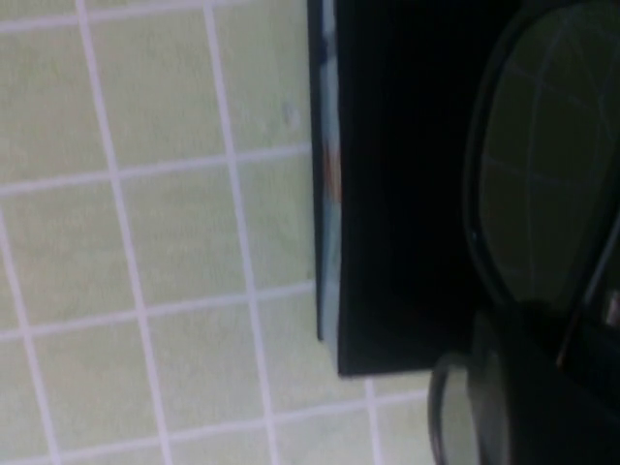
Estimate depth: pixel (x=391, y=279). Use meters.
0.183
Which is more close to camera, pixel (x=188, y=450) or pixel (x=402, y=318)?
pixel (x=402, y=318)
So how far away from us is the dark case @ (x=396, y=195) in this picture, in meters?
0.178
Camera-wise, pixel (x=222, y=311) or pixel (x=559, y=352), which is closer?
pixel (x=559, y=352)
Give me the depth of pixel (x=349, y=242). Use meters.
0.179
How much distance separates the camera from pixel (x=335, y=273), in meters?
0.187
